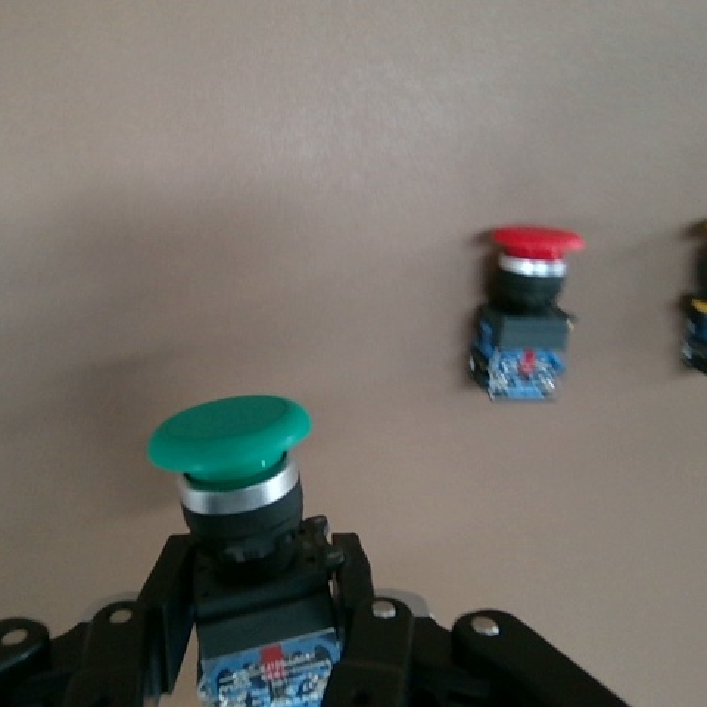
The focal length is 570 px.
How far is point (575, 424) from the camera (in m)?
0.297
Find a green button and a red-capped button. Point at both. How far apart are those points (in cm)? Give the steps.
Green button: at (230, 441), depth ≈ 12.7 cm
Red-capped button: at (525, 242), depth ≈ 24.0 cm
Difference in the image plane ≈ 12.9 cm
Depth difference = 24.0 - 12.7 = 11.3 cm
Distance = √(difference in the image plane² + depth difference²) = √(12.9² + 11.3²) = 17.1 cm
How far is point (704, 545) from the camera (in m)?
0.327
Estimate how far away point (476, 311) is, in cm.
27.4
